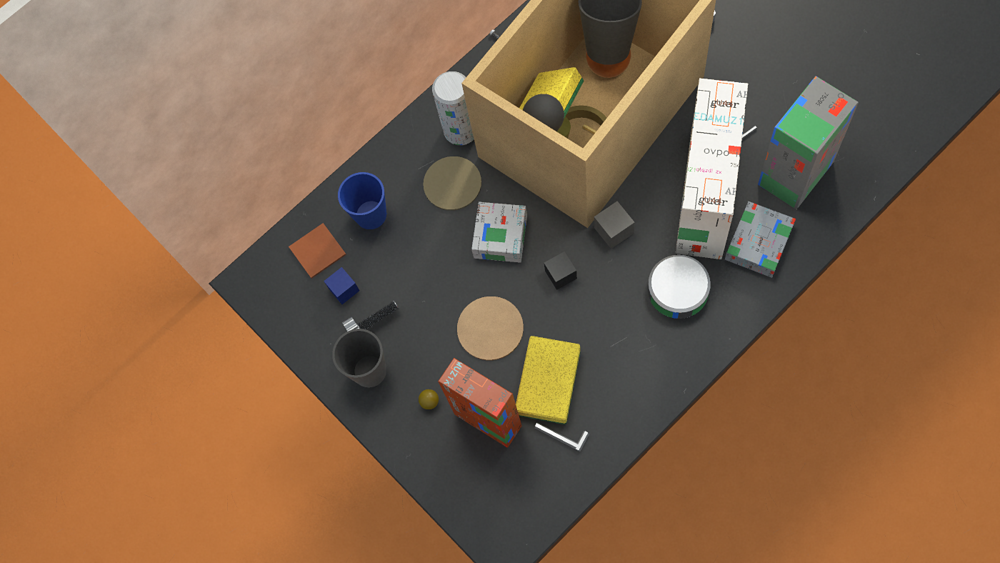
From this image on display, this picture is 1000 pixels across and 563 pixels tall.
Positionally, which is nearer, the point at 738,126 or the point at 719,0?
the point at 738,126

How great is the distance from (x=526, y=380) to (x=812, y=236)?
0.46 m

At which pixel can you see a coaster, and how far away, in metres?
(452,183), 1.739 metres

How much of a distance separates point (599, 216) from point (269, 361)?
928 mm

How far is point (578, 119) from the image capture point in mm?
1759

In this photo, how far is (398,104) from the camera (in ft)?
7.94

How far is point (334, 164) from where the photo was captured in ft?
7.86

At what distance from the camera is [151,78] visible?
1791mm

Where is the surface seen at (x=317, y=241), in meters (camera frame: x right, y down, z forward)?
(-0.267, -0.059, 1.724)

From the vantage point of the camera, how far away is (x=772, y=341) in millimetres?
2257

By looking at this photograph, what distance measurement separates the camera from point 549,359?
1609 mm

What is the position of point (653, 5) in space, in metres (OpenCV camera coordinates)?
(0.217, -0.391, 1.666)

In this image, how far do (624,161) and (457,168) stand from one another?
0.834ft

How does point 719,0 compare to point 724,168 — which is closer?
point 724,168

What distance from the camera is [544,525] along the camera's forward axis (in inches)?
61.41

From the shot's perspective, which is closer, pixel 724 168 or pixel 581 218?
pixel 724 168

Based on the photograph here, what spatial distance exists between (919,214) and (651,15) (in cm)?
91.0

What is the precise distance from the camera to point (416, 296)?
1.69 meters
